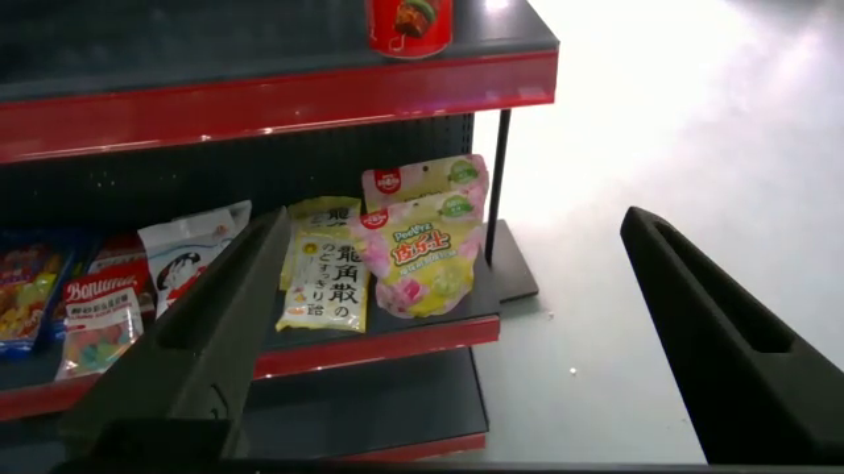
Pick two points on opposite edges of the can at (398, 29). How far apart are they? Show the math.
Real size ≈ 5.9 cm
Opposite edges: (369, 29), (451, 29)
Apparent size = 451 − 369 = 82 px
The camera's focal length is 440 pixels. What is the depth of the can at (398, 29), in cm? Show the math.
Distance = focal length × real size ÷ apparent size = 440 × 5.9 ÷ 82 = 31.7 cm
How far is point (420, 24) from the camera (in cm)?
30.1
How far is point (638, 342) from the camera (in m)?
1.25
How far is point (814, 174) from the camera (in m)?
1.66
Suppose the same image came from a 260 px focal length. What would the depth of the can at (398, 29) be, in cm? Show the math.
Distance = focal length × real size ÷ apparent size = 260 × 5.9 ÷ 82 = 18.7 cm
